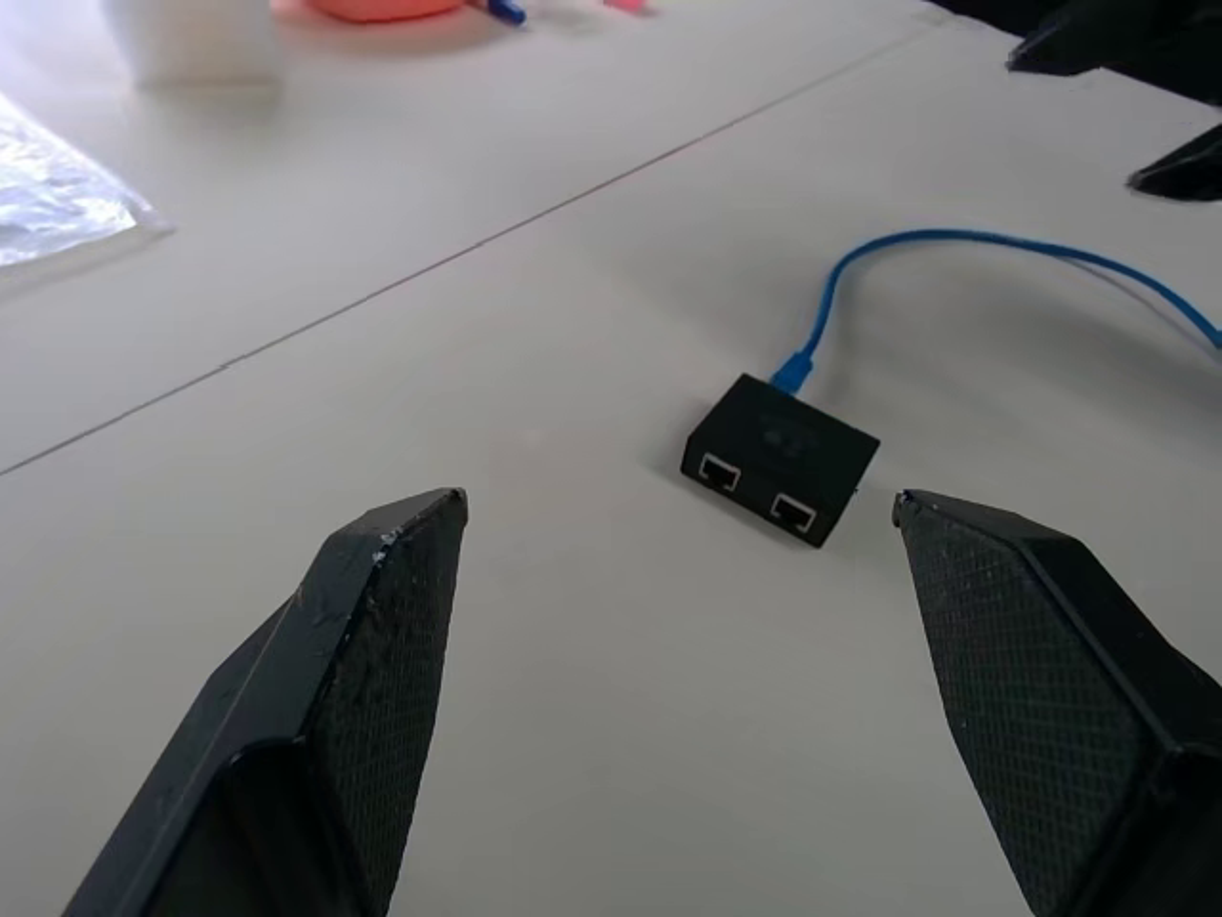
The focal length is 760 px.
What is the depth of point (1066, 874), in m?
0.064
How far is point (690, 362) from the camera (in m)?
0.289
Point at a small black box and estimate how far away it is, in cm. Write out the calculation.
Location: (766, 449)
Edges: (707, 417), (851, 496)
Size in the image = √((851 − 707)² + (496 − 417)²) = 164 px
Physical size ≈ 5.1 cm
Distance from the camera = focal length × physical size ÷ size in the image = 760 × 5.1 ÷ 164 = 23.6 cm
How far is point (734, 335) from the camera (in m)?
0.303
